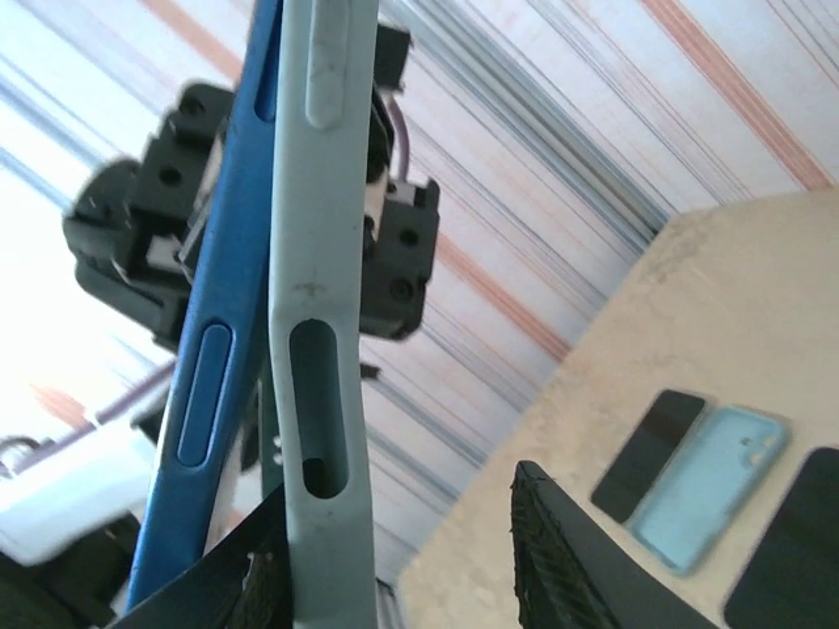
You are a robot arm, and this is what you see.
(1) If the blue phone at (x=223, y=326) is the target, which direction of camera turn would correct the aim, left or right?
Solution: left
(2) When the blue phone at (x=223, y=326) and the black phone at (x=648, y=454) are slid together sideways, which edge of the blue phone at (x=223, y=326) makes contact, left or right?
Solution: right
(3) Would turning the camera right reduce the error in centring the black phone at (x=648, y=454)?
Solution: yes
